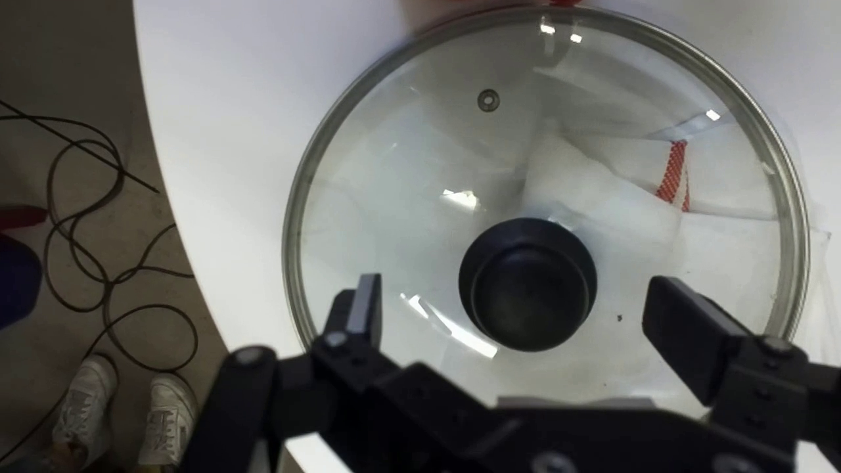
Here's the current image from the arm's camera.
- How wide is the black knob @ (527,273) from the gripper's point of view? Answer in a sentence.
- The physical width of the black knob @ (527,273) comes out to 5.8 centimetres.
